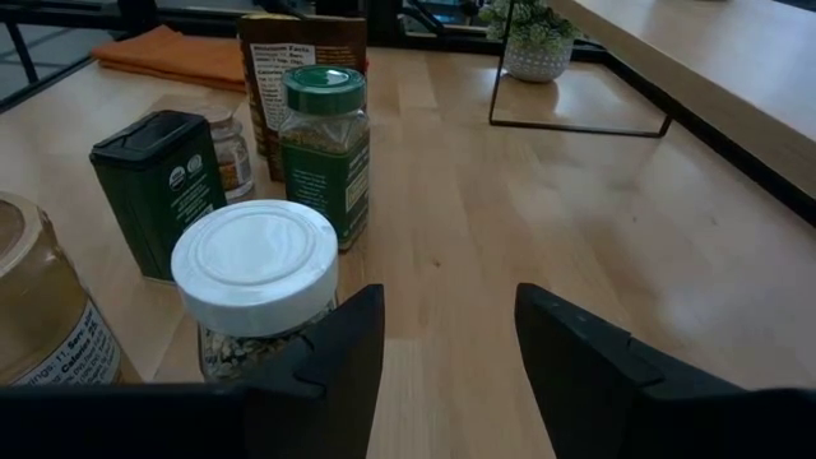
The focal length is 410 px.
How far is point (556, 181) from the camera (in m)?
0.372
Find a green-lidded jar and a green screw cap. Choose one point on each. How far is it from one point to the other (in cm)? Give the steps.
Green-lidded jar: at (324, 126), depth ~ 22.7 cm
Green screw cap: at (324, 87), depth ~ 22.0 cm
Offset across the image ~ 1.9 cm
Depth offset = 22.7 - 22.0 = 0.7 cm
Total distance = sqrt(offset across the image**2 + depth offset**2) = sqrt(1.9**2 + 0.7**2) = 2.0 cm
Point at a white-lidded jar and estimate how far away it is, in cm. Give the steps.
Pixel: (253, 265)
Opposite edges: (185, 306), (336, 260)
Apparent span = sqrt((336 - 185)**2 + (306 - 260)**2) = 158 px
Physical span ~ 4.0 cm
Distance from the camera = focal length * physical span / apparent span = 410 * 4.0 / 158 = 10.4 cm
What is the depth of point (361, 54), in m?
0.280
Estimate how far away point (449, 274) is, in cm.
26.7
